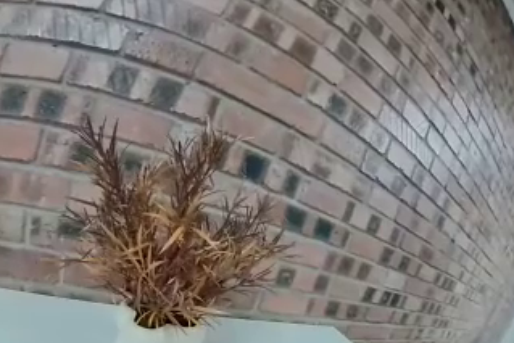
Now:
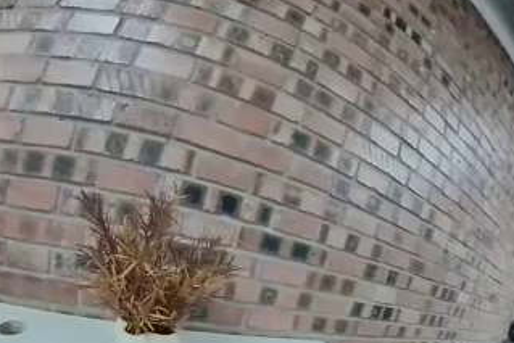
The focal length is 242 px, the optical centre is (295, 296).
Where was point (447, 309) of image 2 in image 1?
[444, 298]
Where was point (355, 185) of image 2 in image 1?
[384, 164]
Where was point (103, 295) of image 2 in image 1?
[104, 272]
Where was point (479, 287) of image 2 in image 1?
[473, 278]
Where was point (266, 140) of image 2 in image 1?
[302, 99]
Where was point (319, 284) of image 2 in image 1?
[338, 266]
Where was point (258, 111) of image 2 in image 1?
[296, 65]
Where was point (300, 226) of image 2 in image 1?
[326, 201]
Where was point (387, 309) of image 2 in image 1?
[395, 296]
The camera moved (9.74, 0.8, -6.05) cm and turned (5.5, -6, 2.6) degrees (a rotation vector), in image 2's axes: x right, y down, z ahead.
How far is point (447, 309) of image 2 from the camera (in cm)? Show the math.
In image 1: (444, 298)
Lens distortion: too large to triangulate
Depth by eye ~ 94.9 cm
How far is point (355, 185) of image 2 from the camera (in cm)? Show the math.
In image 1: (384, 164)
Lens distortion: too large to triangulate
Depth by eye ~ 58.1 cm
